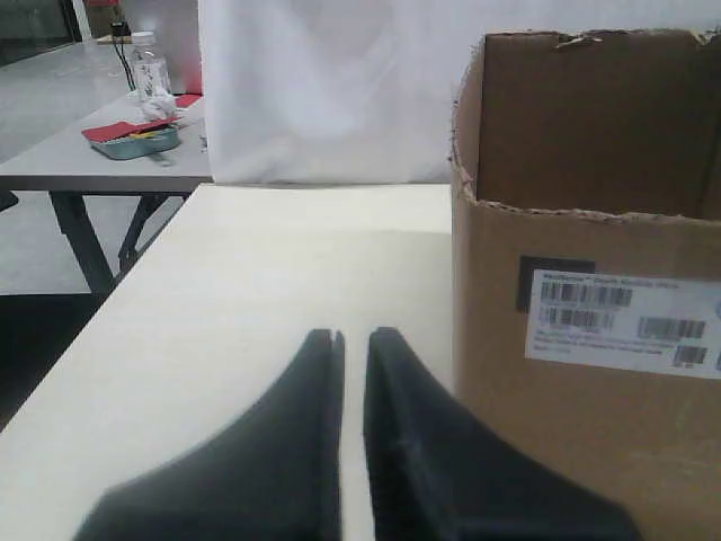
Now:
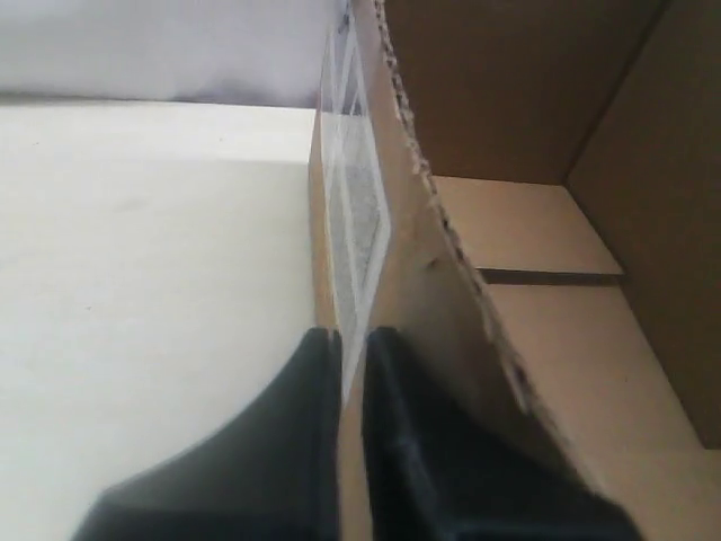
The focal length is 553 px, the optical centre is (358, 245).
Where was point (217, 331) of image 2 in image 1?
[445, 286]
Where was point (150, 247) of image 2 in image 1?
[402, 249]
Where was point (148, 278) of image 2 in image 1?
[402, 262]
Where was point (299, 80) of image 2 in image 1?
hidden
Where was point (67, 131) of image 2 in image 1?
[348, 199]
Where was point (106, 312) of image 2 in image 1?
[381, 275]
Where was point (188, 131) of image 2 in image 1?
[419, 197]
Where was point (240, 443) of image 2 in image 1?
on the gripper
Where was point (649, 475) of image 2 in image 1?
out of view
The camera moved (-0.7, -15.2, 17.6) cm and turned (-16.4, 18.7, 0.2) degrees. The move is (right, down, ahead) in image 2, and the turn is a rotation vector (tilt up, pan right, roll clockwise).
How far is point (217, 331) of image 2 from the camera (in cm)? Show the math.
Same point in image 1: (445, 286)
Lens distortion: small
With the camera's turn undone = (445, 286) rotated by (16.4, -18.7, -0.2) degrees = (261, 124)
Parallax in y = 124 - 331 = -207 px
Pixels from centre = 124 - 245 = -121 px
Depth = (focal length * move down - pixels from centre * move ahead) / parallax = (553 * (-15.2) - (-121) * 17.6) / (-207) = (-8405.6 - (-2129.6)) / (-207) = -6276 / (-207) = 30.3 cm
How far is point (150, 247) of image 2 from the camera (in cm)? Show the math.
Same point in image 1: (402, 249)
Lens distortion: small
With the camera's turn undone = (402, 249) rotated by (16.4, -18.7, -0.2) degrees = (215, 83)
Parallax in y = 83 - 247 = -164 px
Pixels from centre = 83 - 245 = -162 px
Depth = (focal length * move down - pixels from centre * move ahead) / parallax = (553 * (-15.2) - (-162) * 17.6) / (-164) = (-8405.6 - (-2851.2)) / (-164) = -5554.4 / (-164) = 33.9 cm
